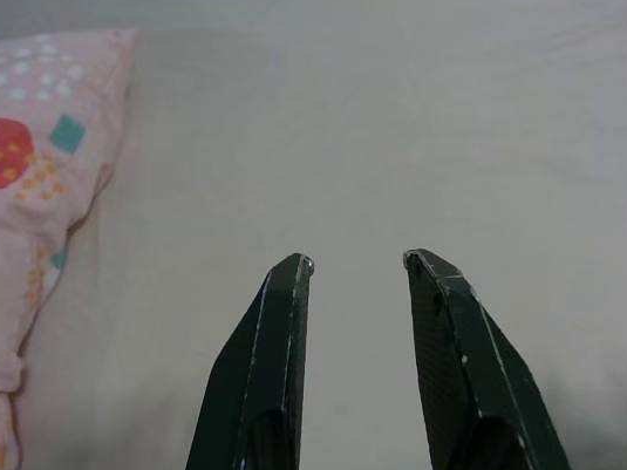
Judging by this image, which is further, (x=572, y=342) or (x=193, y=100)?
(x=193, y=100)

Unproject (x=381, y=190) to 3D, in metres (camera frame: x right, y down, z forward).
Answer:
(0.069, -0.044, 0.477)

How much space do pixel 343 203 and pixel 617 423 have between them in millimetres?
285

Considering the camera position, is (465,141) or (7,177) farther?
(465,141)

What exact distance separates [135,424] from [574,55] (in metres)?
0.629

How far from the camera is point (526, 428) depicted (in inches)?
2.53

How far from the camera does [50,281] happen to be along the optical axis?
17.63 inches

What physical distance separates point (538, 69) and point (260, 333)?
23.89 inches

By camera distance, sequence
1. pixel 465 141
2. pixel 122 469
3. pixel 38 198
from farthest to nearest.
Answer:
pixel 465 141, pixel 38 198, pixel 122 469

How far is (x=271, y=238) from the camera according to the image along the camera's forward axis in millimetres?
456

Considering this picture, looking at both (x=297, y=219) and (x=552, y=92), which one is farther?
(x=552, y=92)

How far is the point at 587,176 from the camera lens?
475 millimetres

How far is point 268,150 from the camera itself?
518 millimetres

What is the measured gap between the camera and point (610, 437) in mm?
354

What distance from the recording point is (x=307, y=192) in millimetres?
482

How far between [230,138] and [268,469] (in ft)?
1.603

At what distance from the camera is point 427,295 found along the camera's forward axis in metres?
0.094

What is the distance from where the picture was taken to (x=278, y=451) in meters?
0.071

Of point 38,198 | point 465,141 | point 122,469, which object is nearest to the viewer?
point 122,469

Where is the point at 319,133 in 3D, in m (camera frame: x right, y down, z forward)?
(0.008, -0.112, 0.528)

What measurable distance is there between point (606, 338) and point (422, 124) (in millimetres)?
275

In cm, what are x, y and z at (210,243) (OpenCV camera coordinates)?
(-9.7, 0.8, 46.1)

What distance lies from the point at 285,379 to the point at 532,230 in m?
0.426
